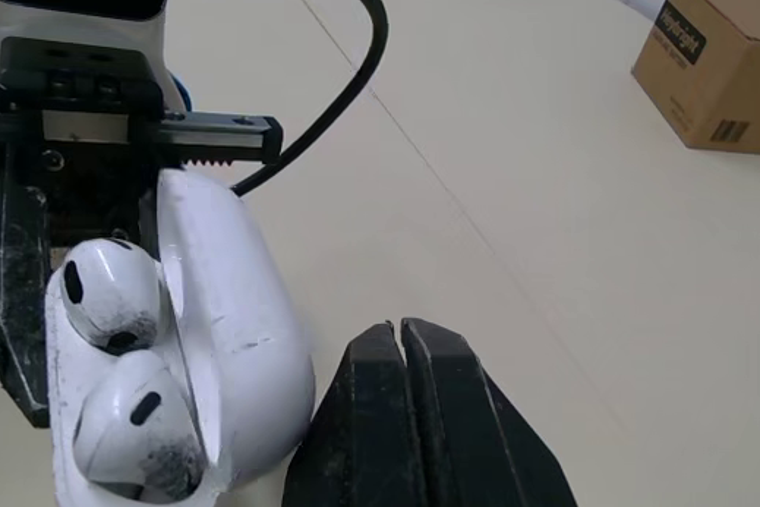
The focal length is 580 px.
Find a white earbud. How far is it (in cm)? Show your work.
Location: (112, 295)
Edge pixels: (67, 308), (159, 283)
Size in pixels = sqrt((159 - 67)^2 + (308 - 283)^2) = 95 px
Physical size: about 1.2 cm
Distance = focal length * physical size / size in pixels = 580 * 1.2 / 95 = 7.3 cm
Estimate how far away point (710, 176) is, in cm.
44.8
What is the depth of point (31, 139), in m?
0.130
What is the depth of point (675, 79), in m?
0.486
